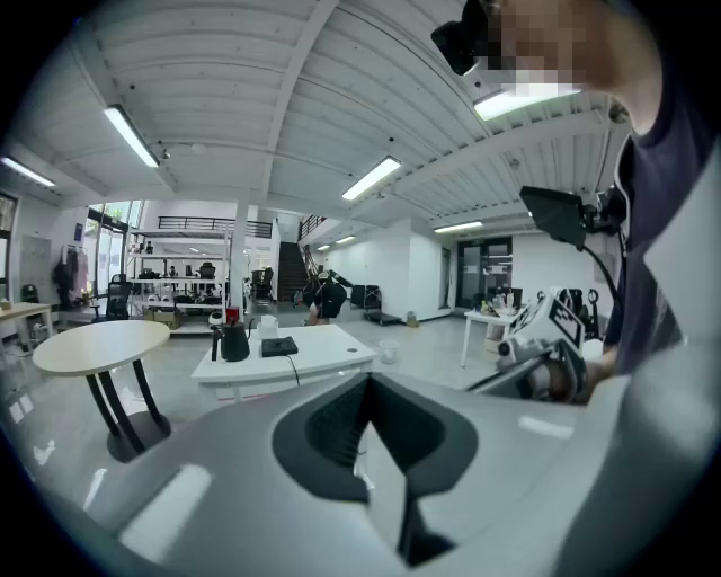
The camera sees the surface at x=361, y=203 at a depth of 3.63 metres.
The camera sees the surface at x=327, y=132 at a depth of 1.57 metres.
The camera sees the surface at x=443, y=149 at a depth of 1.71 metres.
The camera sees the surface at x=359, y=286 at a depth of 5.02 metres.
The camera sees the surface at x=299, y=328 at a depth of 1.16 metres.
The camera sees the surface at x=423, y=202 at a depth of 3.32 metres.
